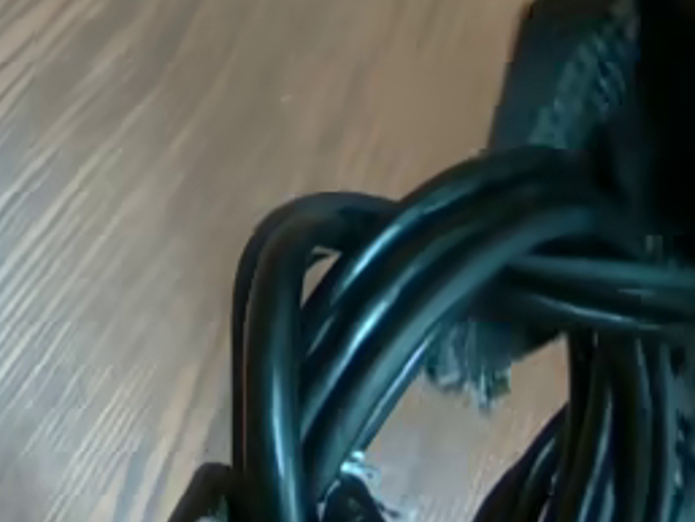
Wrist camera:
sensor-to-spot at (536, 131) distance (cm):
15.0
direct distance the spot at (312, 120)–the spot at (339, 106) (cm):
1.7
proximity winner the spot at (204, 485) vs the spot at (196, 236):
spot at (204, 485)
